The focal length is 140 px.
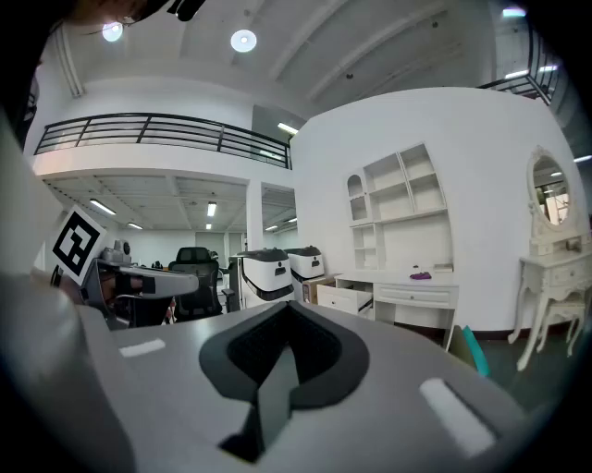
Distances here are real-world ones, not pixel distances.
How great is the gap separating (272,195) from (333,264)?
7.840 feet

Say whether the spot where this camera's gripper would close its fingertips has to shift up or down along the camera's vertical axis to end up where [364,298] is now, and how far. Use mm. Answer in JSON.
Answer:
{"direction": "down", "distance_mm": 437}

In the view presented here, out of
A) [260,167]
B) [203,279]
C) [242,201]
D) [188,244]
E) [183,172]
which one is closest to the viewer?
[203,279]

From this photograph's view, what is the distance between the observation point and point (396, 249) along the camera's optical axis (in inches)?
51.37

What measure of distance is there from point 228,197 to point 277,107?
2.75m

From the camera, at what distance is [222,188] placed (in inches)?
111.66

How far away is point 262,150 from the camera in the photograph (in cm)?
268.1

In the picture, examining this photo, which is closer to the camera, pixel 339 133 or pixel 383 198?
pixel 383 198

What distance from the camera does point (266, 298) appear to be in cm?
122.4

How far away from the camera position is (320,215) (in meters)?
2.22

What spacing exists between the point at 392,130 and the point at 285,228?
478.6 cm

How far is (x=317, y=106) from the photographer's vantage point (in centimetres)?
333.8

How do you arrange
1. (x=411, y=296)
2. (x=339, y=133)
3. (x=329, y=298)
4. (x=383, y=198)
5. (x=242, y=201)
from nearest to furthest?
(x=411, y=296)
(x=329, y=298)
(x=383, y=198)
(x=339, y=133)
(x=242, y=201)

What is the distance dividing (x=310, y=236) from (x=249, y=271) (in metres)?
1.36

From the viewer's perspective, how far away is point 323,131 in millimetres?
2115

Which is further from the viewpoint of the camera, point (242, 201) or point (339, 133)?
point (242, 201)

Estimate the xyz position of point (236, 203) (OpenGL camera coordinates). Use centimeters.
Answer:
(-166.1, 85.5, -373.6)

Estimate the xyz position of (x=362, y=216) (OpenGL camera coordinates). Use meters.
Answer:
(0.714, 0.184, -1.400)

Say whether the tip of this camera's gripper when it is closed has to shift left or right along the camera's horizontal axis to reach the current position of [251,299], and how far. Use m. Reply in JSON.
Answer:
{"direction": "left", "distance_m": 0.419}

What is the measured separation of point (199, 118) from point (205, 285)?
290.5 cm

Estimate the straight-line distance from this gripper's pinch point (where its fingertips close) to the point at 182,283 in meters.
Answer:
0.13

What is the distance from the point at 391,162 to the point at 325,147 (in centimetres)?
124.4

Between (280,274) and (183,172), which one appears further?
(183,172)

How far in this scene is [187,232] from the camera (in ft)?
15.39

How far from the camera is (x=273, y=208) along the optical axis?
14.933 feet

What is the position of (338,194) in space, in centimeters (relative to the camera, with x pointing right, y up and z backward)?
(62.1, 57.1, -193.1)

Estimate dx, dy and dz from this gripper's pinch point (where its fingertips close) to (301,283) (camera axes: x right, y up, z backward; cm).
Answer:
(8.3, -57.2, -160.4)
